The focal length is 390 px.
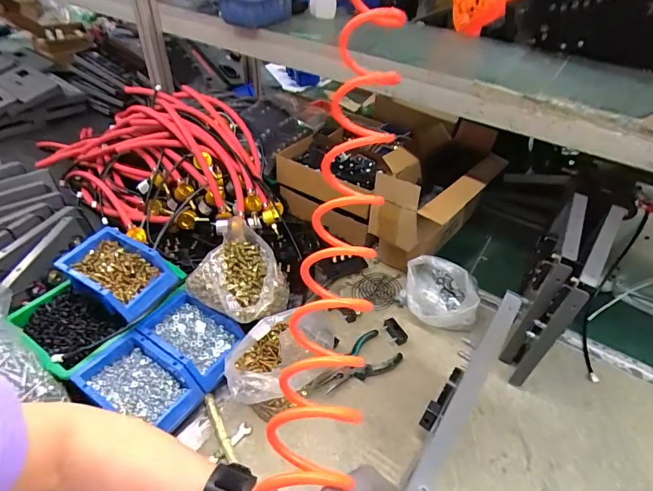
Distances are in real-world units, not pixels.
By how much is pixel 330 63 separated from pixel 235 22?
0.26 metres

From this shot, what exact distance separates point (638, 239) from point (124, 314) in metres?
0.97

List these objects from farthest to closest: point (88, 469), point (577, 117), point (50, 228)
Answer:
1. point (50, 228)
2. point (577, 117)
3. point (88, 469)

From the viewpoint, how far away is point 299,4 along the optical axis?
2.865 feet

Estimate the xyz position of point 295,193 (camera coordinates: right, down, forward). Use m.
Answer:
(-0.076, -0.128, 0.963)

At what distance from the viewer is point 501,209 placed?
3.284 ft

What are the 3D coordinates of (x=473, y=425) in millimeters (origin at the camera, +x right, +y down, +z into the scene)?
(234, 285, 623)

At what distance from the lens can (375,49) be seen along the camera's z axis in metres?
0.78

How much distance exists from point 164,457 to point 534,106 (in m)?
0.67

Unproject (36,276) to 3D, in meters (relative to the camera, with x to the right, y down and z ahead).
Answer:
(-0.540, 0.058, 0.731)

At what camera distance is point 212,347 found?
65.2 cm

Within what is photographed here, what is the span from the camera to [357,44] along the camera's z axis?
80.1 centimetres

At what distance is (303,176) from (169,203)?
30.4cm

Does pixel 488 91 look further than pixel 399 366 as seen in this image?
No

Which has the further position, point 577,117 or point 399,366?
point 399,366

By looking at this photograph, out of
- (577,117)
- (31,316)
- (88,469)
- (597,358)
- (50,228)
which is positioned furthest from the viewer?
(50,228)

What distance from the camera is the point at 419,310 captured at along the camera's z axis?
0.73 m

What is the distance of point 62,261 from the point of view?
2.030 ft

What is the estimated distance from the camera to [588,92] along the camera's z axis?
2.141ft

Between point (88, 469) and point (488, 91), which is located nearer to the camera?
point (88, 469)

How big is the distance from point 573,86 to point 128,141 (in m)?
0.89

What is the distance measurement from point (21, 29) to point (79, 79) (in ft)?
2.20

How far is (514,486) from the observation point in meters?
0.56
